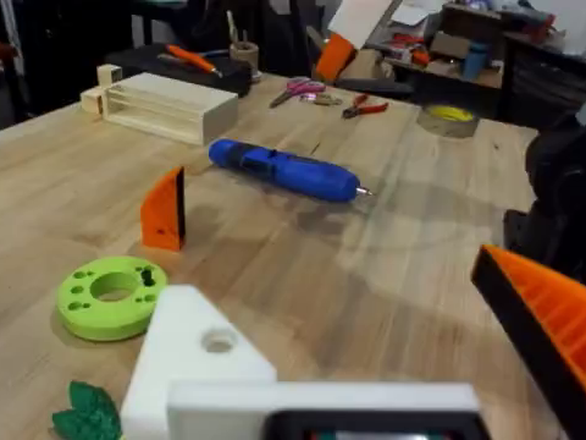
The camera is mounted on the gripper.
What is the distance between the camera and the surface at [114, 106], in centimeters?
It's roughly 70.7cm from the lens.

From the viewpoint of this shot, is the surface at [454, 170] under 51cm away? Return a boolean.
False

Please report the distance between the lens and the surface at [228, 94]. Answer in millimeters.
Maybe 716mm.

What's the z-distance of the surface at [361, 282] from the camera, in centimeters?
I'd estimate 43.8cm.

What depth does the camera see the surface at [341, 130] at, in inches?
Somewhere near 30.6in.

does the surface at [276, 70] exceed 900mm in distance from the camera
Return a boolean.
True

